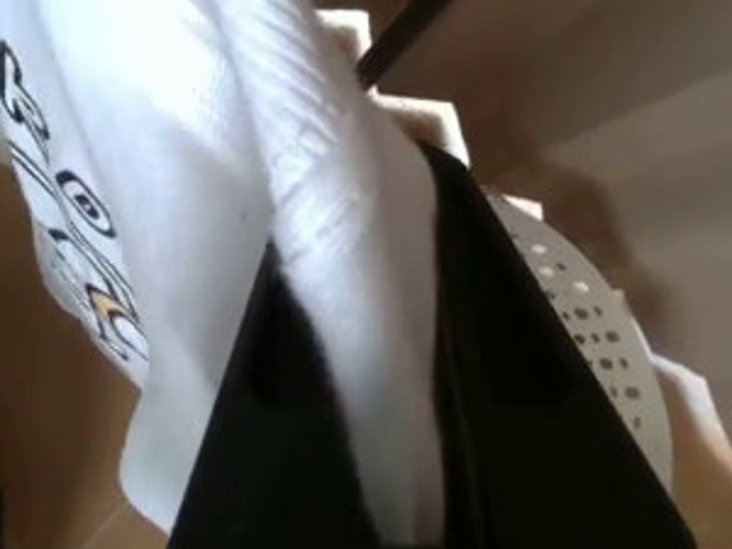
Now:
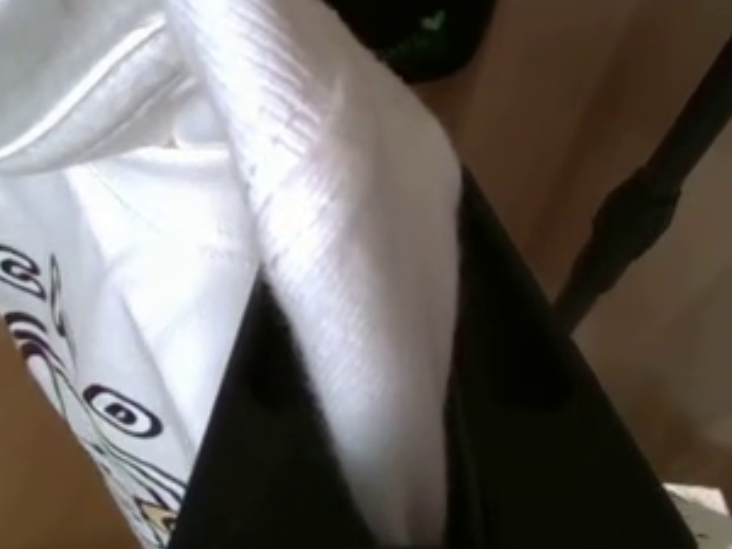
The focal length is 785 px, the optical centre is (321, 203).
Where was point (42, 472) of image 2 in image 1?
out of view
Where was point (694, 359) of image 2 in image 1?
[550, 81]
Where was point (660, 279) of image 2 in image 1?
out of view
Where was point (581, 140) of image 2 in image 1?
out of view
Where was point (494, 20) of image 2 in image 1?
out of view
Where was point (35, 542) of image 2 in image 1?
out of view
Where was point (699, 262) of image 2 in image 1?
out of view
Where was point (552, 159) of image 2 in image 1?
out of view
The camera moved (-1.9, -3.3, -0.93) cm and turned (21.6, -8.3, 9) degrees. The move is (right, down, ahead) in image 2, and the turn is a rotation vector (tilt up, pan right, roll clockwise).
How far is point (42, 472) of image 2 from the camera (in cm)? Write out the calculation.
Match in image 1: out of view, so can't triangulate
Estimated depth ≈ 109.4 cm
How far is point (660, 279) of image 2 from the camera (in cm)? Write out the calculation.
Match in image 1: out of view, so can't triangulate
Estimated depth ≈ 87.0 cm
